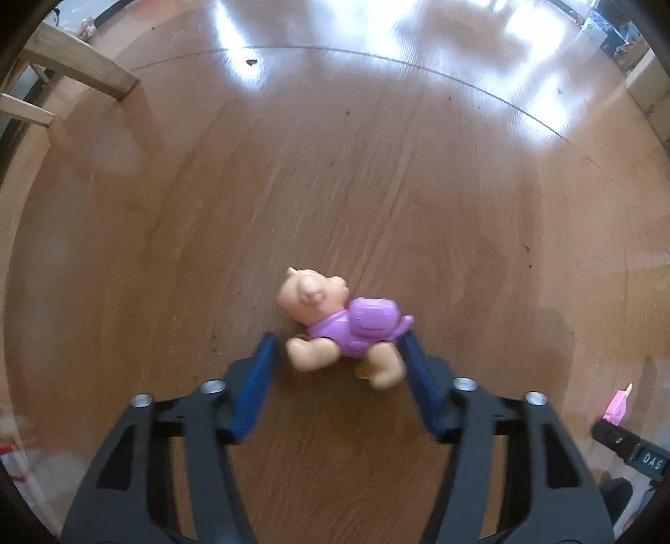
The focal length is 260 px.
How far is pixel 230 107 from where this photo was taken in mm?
146

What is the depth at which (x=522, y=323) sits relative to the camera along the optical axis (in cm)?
11.9

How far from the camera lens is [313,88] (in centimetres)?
14.7

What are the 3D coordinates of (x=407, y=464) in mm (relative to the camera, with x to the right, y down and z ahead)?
(39, 105, 108)

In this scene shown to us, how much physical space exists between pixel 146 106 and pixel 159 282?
0.593 feet

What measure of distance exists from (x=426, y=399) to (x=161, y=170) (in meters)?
0.200

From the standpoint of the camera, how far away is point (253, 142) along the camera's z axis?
5.49 inches

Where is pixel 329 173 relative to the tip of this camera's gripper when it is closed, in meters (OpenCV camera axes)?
(-0.004, -0.089, 0.004)

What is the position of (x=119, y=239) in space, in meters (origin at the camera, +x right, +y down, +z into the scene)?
(-0.152, -0.023, 0.131)

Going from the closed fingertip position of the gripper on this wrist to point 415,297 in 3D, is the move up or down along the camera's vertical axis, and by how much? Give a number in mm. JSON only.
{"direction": "up", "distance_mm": 22}

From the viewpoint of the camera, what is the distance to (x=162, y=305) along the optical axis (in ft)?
0.405

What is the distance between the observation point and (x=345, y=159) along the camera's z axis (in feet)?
0.447

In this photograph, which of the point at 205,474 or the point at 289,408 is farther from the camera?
the point at 289,408

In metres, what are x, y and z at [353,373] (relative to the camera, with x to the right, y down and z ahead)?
(0.008, 0.049, 0.118)

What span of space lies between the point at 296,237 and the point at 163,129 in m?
0.152

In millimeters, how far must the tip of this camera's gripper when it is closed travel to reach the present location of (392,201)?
78

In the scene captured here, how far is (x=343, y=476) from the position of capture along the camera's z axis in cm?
10.7

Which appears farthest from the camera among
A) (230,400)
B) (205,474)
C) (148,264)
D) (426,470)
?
(148,264)

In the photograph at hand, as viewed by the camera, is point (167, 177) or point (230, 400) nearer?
point (230, 400)

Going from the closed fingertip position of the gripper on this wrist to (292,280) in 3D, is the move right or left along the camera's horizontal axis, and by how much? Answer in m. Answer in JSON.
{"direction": "left", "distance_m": 0.019}

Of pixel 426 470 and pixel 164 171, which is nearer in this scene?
pixel 426 470

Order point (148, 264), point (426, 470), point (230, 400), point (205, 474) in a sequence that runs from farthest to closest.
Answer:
point (148, 264)
point (426, 470)
point (230, 400)
point (205, 474)

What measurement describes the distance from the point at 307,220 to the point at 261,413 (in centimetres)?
10.3

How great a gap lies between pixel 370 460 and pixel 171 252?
0.162m

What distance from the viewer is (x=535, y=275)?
124 mm

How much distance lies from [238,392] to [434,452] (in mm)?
110

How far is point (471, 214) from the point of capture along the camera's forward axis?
130 millimetres
